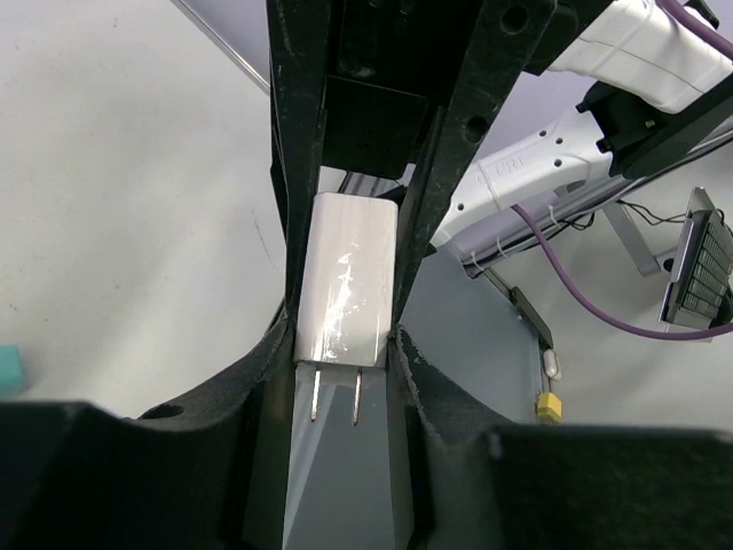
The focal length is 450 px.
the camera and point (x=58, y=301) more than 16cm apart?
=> Yep
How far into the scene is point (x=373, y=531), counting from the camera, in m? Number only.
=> 0.029
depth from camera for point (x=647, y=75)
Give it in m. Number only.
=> 0.321
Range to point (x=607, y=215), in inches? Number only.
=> 29.4
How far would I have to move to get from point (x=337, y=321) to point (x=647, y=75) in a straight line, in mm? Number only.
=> 325
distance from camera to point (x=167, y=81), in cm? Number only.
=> 53.1
